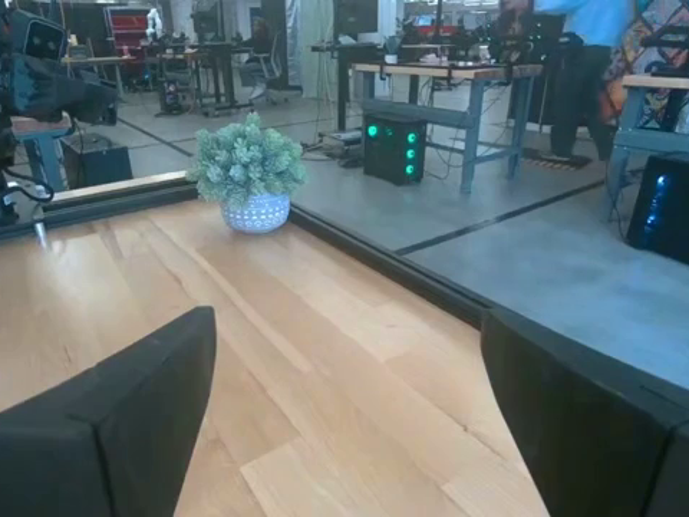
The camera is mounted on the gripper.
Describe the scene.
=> A potted plant with bushy foliage sits near the corner of a table, with two gripper fingers in the foreground. Behind it is a large workshop-like room with workbenches, computers with glowing lights and other equipment. A person is standing in the background, partly cut off by the top of the photo.
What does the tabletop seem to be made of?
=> Light-coloured wood
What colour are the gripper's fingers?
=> The gripper's fingers are black.
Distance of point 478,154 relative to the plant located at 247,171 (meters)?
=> Straight line: 3.44 m.
